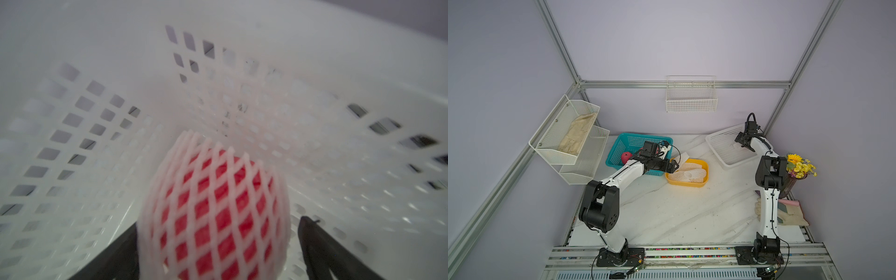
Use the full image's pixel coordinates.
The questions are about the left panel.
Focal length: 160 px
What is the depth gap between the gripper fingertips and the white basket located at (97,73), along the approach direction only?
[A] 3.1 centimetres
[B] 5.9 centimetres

A

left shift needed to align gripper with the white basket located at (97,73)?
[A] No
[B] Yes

B

